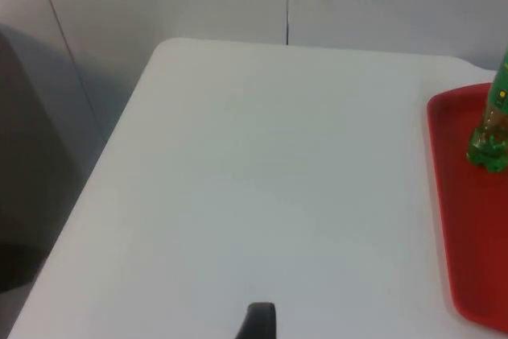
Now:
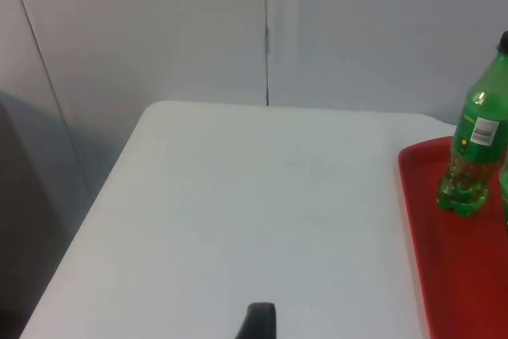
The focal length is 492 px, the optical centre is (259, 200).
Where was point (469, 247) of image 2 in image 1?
[498, 206]
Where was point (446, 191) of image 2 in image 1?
[477, 145]
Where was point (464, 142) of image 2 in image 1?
[502, 94]
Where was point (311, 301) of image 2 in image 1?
[329, 261]
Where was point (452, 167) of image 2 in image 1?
[487, 119]
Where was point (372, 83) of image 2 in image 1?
[402, 21]
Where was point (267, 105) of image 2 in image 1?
[287, 45]
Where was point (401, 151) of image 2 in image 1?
[430, 99]
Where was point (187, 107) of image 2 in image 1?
[200, 45]
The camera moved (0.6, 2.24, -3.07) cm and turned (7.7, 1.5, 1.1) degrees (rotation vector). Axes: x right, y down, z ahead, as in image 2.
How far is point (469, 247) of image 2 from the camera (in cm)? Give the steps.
Same point in image 1: (498, 206)
Lens distortion: small
Without the rotation = (498, 206) rotated by (-7.7, -1.5, -1.1) degrees = (485, 268)
Disparity in y = 268 − 247 = 21 px
Pixels from centre = 268 − 200 = 68 px
Depth = (focal length × move down − pixels from centre × move ahead) / disparity = (492 × 2.24 − 68 × (-3.07)) / 21 = (1102.08 − (-208.76)) / 21 = 1310.84 / 21 = 62.4 cm
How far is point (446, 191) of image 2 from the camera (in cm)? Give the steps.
Same point in image 1: (477, 145)
Lens distortion: small
Without the rotation = (477, 145) rotated by (-7.7, -1.5, -1.1) degrees = (460, 208)
Disparity in y = 208 − 191 = 17 px
Pixels from centre = 208 − 200 = 8 px
Depth = (focal length × move down − pixels from centre × move ahead) / disparity = (492 × 2.24 − 8 × (-3.07)) / 17 = (1102.08 − (-24.56)) / 17 = 1126.64 / 17 = 66.3 cm
